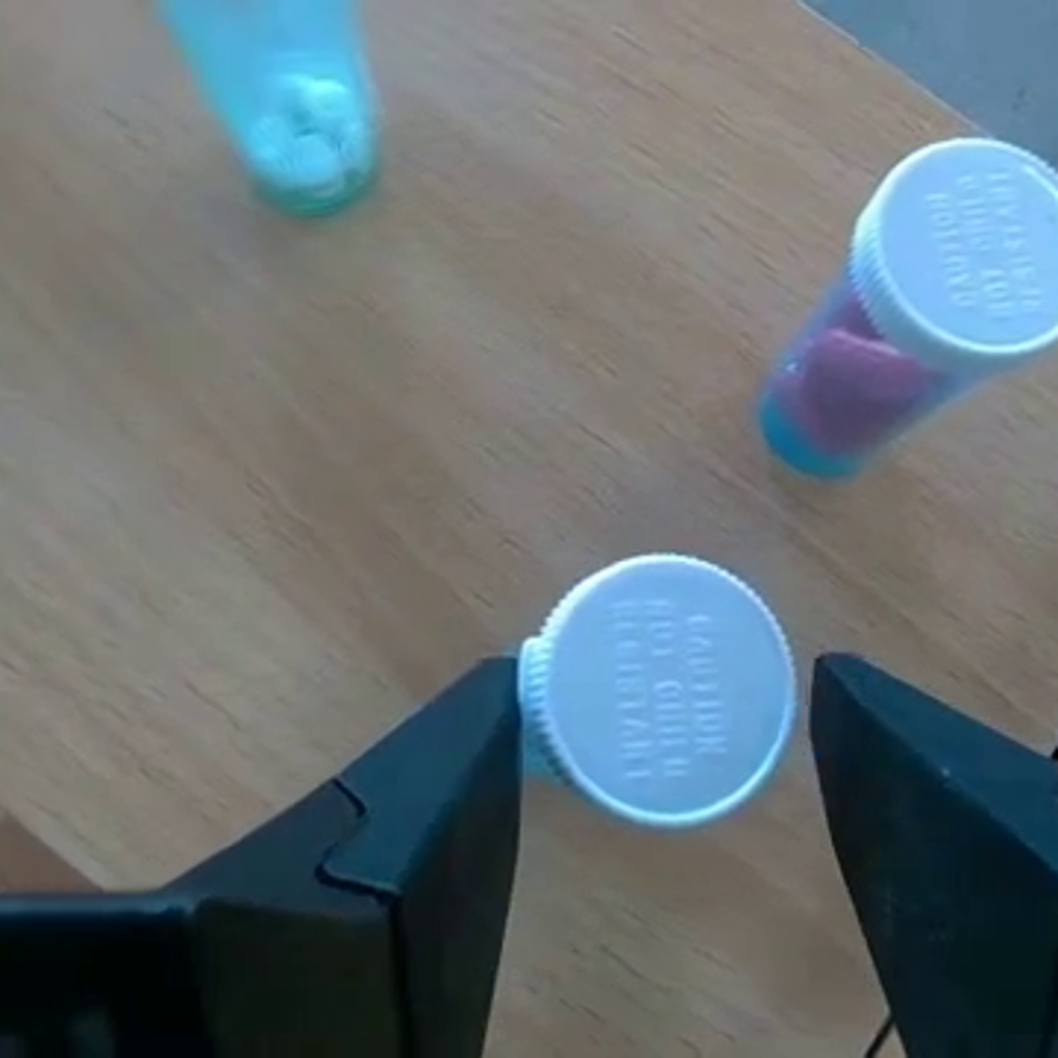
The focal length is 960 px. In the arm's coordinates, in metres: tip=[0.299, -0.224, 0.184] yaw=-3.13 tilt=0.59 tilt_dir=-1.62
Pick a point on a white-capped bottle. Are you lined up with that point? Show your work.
White-capped bottle: pixel (659, 686)
Where the gripper would land: (682, 692)
Error right in the image: about -0.004 m
Error up in the image: about 0.000 m
Image right, in the arm's axes = (cos(yaw), sin(yaw)) = (cos(-3.13), sin(-3.13)) = (-1.000, -0.012)
Image up, in the arm's axes = (-sin(yaw), cos(yaw)) = (0.012, -1.000)
Move = error right * image right + error up * image up = -0.004 * (-1.000, -0.012) + 0.000 * (0.012, -1.000) = (0.004, 0.000) m
Target = tip + move = (0.299, -0.224) + (0.004, 0.000) = (0.303, -0.224) m
Distance to move = sqrt(0.004^2 + 0.000^2) = 0.004 m
Lined up (within 0.02 m)? 0.004 < 0.02, so yes
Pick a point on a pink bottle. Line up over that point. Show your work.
Pink bottle: pixel (924, 310)
Where the gripper would land: (682, 692)
Error right in the image: about 0.025 m
Error up in the image: about 0.040 m
Image right, in the arm's axes = (cos(yaw), sin(yaw)) = (cos(-3.13), sin(-3.13)) = (-1.000, -0.012)
Image up, in the arm's axes = (-sin(yaw), cos(yaw)) = (0.012, -1.000)
Move = error right * image right + error up * image up = 0.025 * (-1.000, -0.012) + 0.040 * (0.012, -1.000) = (-0.025, -0.040) m
Target = tip + move = (0.299, -0.224) + (-0.025, -0.040) = (0.274, -0.264) m
Distance to move = sqrt((-0.025)^2 + (-0.040)^2) = 0.047 m
Lined up before moving (within 0.02 m)? 0.047 >= 0.02, so no
